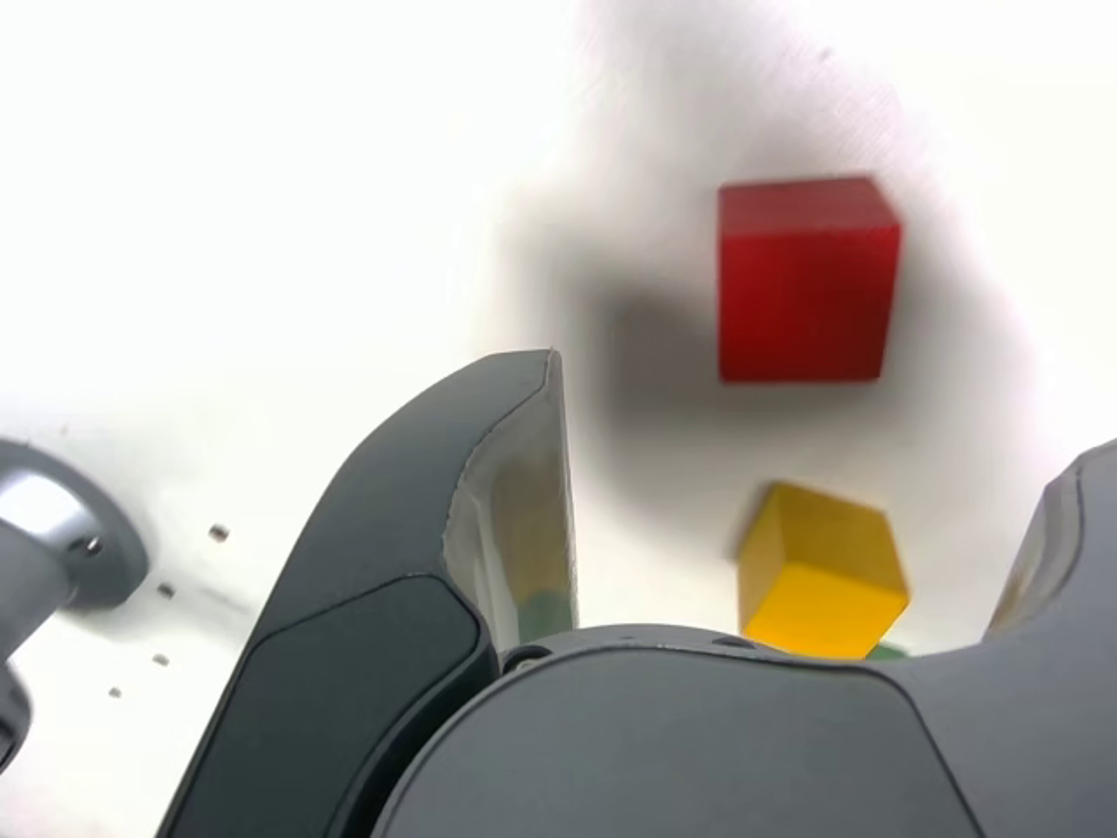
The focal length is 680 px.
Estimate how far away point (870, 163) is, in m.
0.176
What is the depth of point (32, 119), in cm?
21.4
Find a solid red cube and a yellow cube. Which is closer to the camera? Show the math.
Solid red cube: pixel (808, 248), depth ≈ 15.1 cm
Yellow cube: pixel (821, 576), depth ≈ 20.7 cm
Depths: 15.1 < 20.7
Closer to the camera: solid red cube
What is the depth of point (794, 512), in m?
0.227
